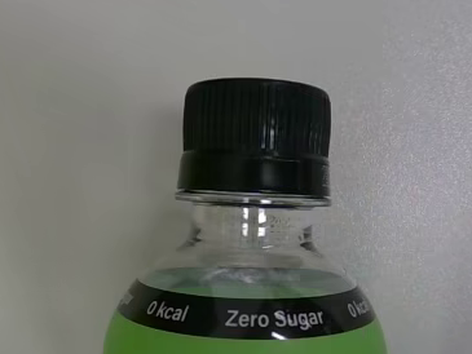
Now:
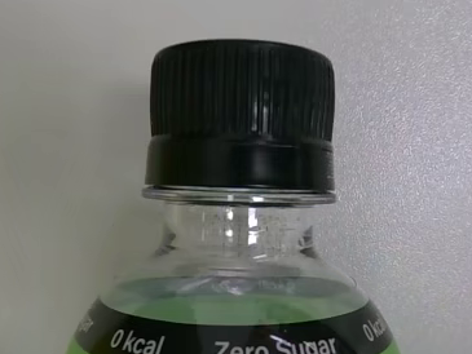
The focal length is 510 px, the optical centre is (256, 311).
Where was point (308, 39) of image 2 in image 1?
[317, 70]
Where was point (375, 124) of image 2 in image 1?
[374, 142]
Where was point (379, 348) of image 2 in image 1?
[361, 323]
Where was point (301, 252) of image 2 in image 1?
[302, 245]
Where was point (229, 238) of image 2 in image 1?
[243, 232]
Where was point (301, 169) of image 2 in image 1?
[302, 179]
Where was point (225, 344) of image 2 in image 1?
[235, 312]
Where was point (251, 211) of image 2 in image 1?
[261, 210]
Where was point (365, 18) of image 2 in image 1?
[365, 53]
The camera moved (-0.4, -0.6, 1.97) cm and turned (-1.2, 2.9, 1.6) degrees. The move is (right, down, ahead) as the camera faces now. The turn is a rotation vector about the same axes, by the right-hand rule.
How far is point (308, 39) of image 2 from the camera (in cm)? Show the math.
In image 1: (317, 70)
Lens distortion: small
Corrected for the turn = (317, 70) rotated by (1.2, -2.9, -1.6) degrees = (285, 57)
Parallax in x = 285 - 308 = -23 px
Pixels from centre = 285 - 256 = 29 px
Depth = (focal length * move right - pixels from centre * move ahead) / parallax = (510 * (-0.4) - 29 * 1.97) / (-23) = (-204 - 57.13) / (-23) = -261.13 / (-23) = 11.4 cm
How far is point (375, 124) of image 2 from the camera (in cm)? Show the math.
In image 1: (374, 142)
Lens distortion: small
Corrected for the turn = (374, 142) rotated by (1.2, -2.9, -1.6) degrees = (343, 129)
Parallax in x = 343 - 375 = -32 px
Pixels from centre = 343 - 256 = 87 px
Depth = (focal length * move right - pixels from centre * move ahead) / parallax = (510 * (-0.4) - 87 * 1.97) / (-32) = (-204 - 171.39) / (-32) = -375.39 / (-32) = 11.7 cm
